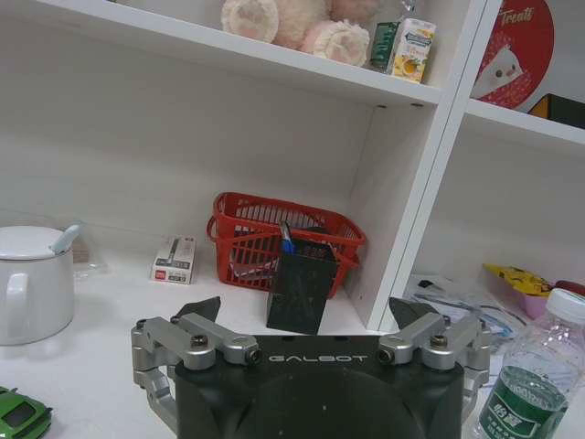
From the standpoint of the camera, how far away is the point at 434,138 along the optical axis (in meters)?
0.454

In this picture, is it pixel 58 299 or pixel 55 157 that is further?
pixel 55 157

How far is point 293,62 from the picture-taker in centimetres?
41.0

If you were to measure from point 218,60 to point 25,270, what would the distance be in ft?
1.171

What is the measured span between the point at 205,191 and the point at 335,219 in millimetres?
256

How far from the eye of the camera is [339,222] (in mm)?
694

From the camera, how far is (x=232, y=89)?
2.064 ft

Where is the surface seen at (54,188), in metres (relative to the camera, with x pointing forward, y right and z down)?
(0.647, -0.427, -0.062)

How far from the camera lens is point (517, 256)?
801 mm

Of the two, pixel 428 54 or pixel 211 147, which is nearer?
pixel 428 54

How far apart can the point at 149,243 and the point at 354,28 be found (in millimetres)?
484

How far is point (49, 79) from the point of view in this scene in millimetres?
595

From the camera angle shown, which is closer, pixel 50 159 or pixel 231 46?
pixel 231 46

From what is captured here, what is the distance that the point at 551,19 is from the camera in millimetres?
585

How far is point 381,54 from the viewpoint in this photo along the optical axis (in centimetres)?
51.0

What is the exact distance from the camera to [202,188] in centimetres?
67.6

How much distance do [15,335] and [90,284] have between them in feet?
0.547

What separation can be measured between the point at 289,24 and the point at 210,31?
0.146m

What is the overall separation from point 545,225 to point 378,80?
60.9 centimetres

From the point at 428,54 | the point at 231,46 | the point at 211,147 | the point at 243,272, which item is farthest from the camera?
the point at 211,147

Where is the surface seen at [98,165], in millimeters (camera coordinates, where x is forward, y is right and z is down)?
(643, -343, -104)

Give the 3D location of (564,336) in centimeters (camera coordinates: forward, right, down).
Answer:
(30.2, 23.5, 9.6)

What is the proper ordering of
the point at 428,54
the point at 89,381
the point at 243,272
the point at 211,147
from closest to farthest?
the point at 89,381 → the point at 428,54 → the point at 243,272 → the point at 211,147
